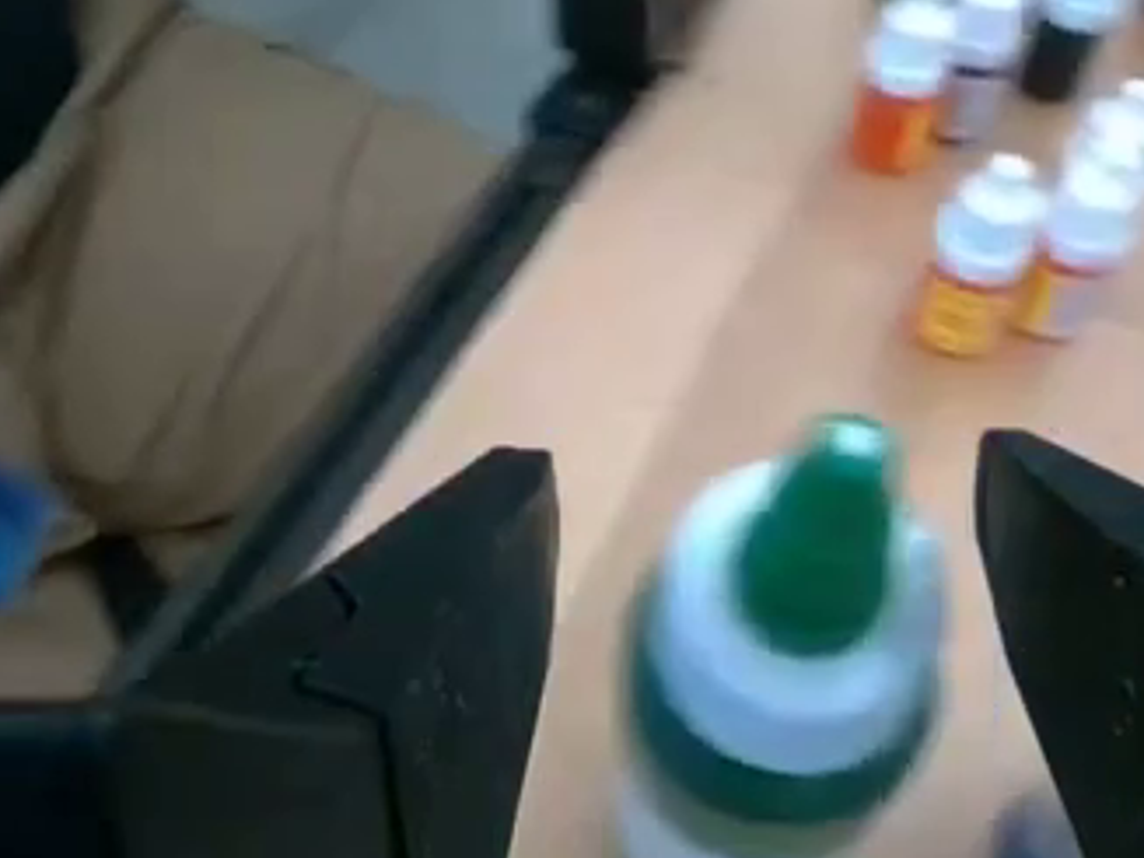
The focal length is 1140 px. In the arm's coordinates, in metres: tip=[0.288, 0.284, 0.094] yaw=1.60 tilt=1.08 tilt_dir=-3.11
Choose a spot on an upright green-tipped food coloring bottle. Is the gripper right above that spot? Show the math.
Upright green-tipped food coloring bottle: at (785, 642)
Spot straight below the gripper: (772, 480)
Error right in the picture: about 0.001 m
Error up in the picture: about -0.016 m
Picture right, in the arm's axes = (cos(yaw), sin(yaw)) = (cos(1.60), sin(1.60)) = (-0.029, 1.000)
Picture up, in the arm's axes = (-sin(yaw), cos(yaw)) = (-1.000, -0.029)
Move = error right * picture right + error up * picture up = 0.001 * (-0.029, 1.000) + (-0.016) * (-1.000, -0.029) = (0.016, 0.001) m
Goal = tip + move = (0.288, 0.284) + (0.016, 0.001) = (0.304, 0.285) m
Length of the move = sqrt(0.016^2 + 0.001^2) = 0.016 m
Lined up (within 0.02 m)? 0.016 < 0.02, so yes
